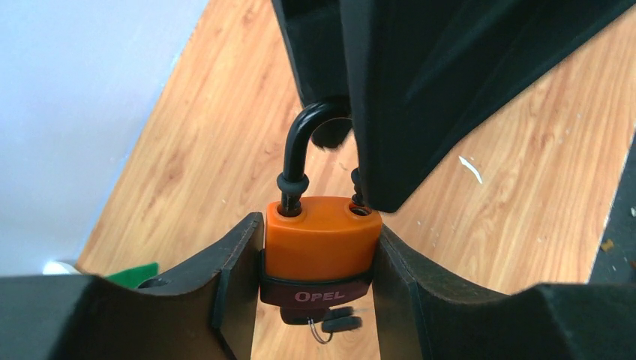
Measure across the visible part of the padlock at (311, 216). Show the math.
True size ≈ 4.1 cm
Edges: (267, 208), (380, 230)
Apparent size = √((380 − 267)² + (230 − 208)²) = 115 px
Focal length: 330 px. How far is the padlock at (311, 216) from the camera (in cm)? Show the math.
Depth = focal length × true size ÷ apparent size = 330 × 4.1 ÷ 115 = 11.8 cm
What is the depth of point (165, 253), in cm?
49.1
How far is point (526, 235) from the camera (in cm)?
27.8
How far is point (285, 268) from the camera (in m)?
0.117
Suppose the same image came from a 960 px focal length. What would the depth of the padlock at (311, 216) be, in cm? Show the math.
Depth = focal length × true size ÷ apparent size = 960 × 4.1 ÷ 115 = 34.2 cm
